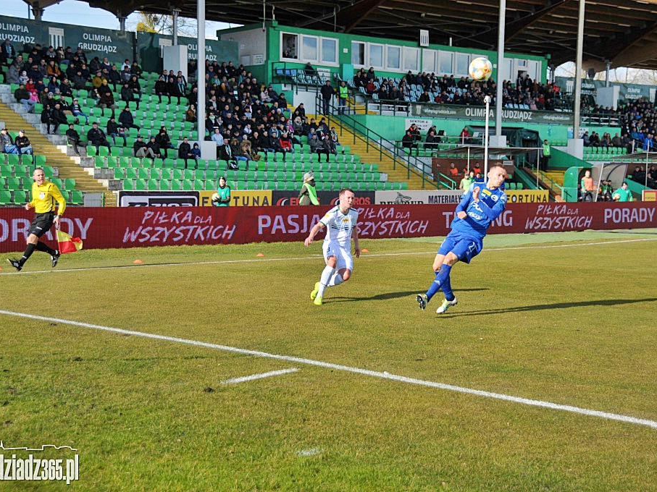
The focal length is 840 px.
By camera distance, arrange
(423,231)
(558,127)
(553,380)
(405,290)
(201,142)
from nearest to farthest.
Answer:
(553,380)
(405,290)
(423,231)
(201,142)
(558,127)

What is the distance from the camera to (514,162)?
44.6m

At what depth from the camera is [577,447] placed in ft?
17.8

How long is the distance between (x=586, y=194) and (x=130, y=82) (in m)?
20.6

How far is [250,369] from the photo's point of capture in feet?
24.7

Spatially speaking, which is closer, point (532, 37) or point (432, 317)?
point (432, 317)

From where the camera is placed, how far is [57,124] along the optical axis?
2894 centimetres

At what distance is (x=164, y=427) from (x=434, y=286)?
563 centimetres

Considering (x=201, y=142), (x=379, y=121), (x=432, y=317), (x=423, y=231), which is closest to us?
(x=432, y=317)

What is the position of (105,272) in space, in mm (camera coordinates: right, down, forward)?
(-4100, 486, 15547)

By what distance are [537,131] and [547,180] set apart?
22.6 ft

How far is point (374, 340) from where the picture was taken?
9036mm

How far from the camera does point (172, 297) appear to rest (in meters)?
12.2

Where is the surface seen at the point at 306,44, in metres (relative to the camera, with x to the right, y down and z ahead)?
(-1.20, -11.11, 46.54)

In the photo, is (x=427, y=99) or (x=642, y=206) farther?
(x=427, y=99)

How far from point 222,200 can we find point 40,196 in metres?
8.40

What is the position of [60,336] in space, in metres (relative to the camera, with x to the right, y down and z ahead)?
(-2.84, 0.96, 8.97)

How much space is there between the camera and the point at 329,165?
3478 centimetres

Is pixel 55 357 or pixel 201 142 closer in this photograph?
pixel 55 357

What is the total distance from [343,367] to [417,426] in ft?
6.09

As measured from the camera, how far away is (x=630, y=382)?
23.6ft

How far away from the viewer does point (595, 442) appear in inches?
218

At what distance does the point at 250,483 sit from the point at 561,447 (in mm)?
2037
